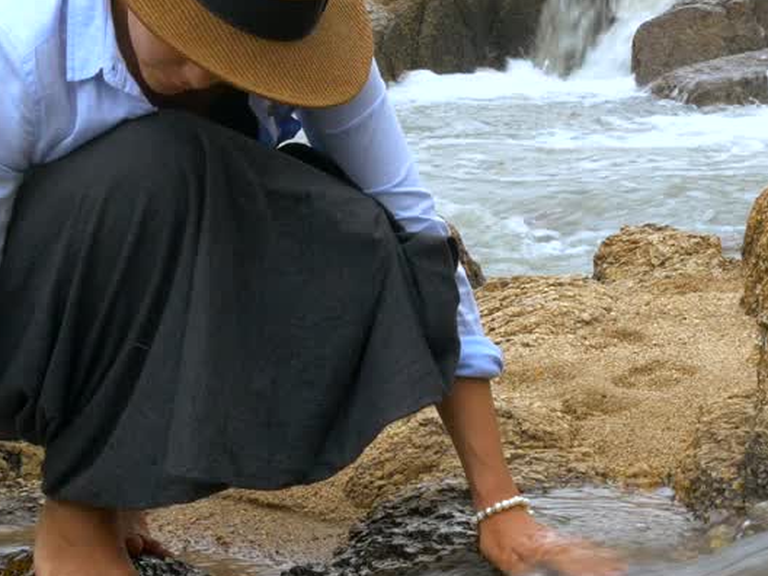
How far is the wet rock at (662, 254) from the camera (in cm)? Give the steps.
Edges: (592, 269), (735, 260)
True size ≈ 39.8 cm
Apparent size = √((735 − 592)² + (269 − 260)²) = 143 px
Focal length ≈ 1820 px
Distance = focal length × true size ÷ apparent size = 1820 × 39.8 ÷ 143 = 506.5 cm
